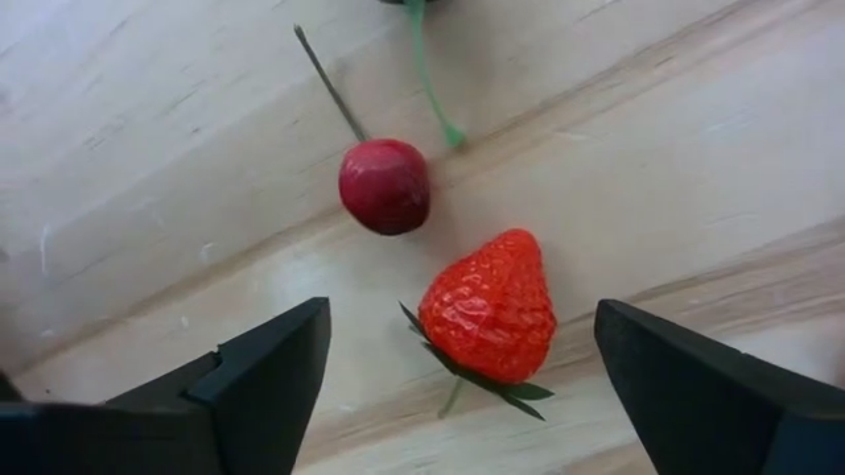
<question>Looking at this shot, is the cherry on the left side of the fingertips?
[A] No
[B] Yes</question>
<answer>B</answer>
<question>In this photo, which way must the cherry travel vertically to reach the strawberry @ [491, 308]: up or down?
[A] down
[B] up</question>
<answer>A</answer>
